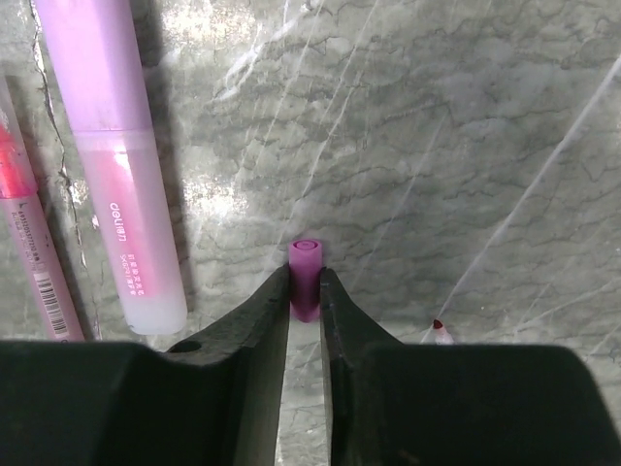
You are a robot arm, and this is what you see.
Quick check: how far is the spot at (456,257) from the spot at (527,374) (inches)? about 4.8 in
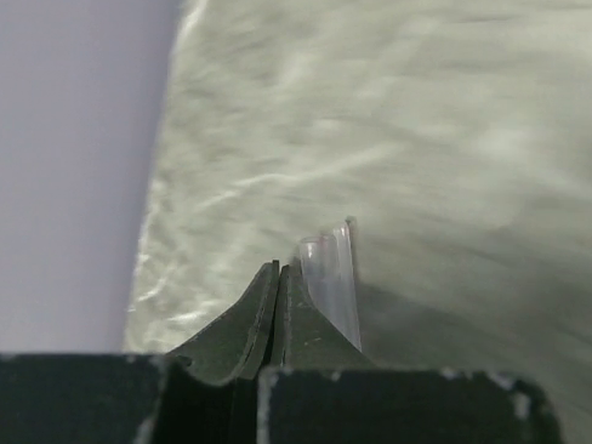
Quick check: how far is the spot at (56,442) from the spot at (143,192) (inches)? about 8.6 in
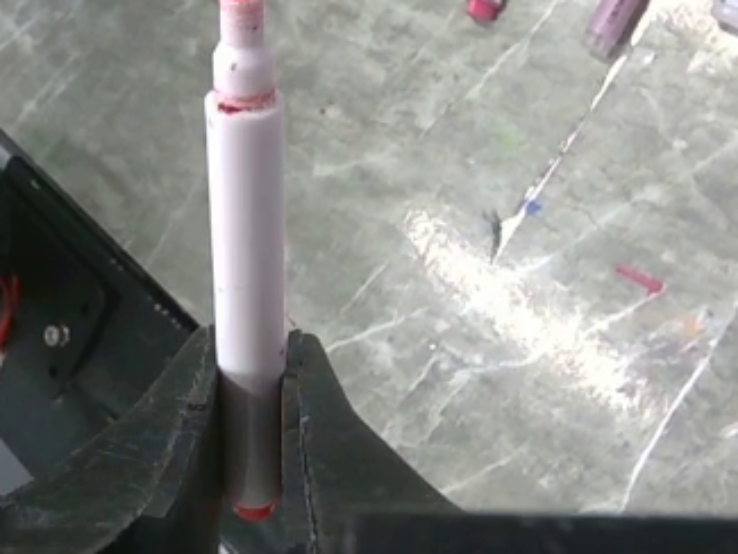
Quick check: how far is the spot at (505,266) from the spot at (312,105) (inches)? about 4.4 in
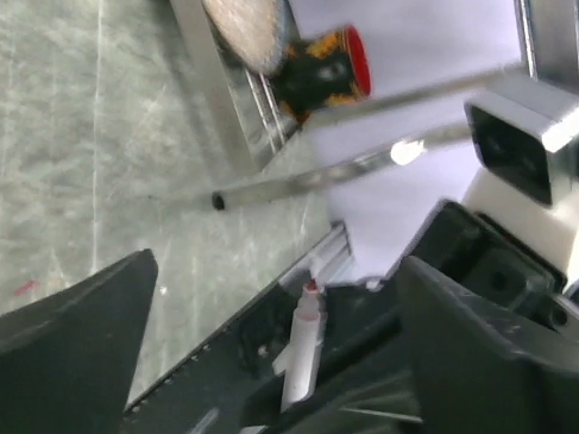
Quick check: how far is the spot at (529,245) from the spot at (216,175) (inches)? about 15.9 in
